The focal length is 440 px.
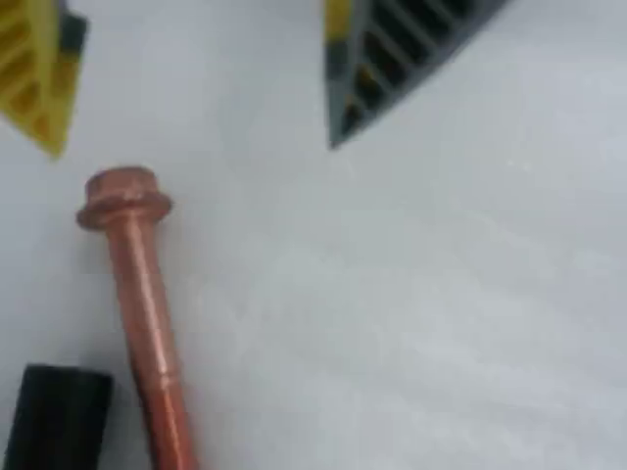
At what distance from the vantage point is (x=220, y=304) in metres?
0.213

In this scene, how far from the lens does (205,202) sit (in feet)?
0.682

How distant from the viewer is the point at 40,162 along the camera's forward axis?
202mm

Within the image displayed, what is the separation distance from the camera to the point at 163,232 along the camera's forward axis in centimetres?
20.8

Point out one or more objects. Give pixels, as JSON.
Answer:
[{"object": "loose sleeve", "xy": [54, 422]}, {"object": "bare bolt", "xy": [138, 313]}, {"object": "white mat", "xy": [441, 295]}]

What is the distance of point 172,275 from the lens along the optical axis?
0.210 meters

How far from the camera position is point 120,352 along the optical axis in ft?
0.694

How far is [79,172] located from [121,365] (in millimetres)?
93

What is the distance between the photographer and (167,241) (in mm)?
208

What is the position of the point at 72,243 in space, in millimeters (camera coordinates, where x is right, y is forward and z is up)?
(-111, 206, -4)

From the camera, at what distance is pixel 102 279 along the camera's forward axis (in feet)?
0.683

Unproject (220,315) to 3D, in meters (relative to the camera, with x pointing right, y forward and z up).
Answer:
(-0.045, 0.214, -0.039)
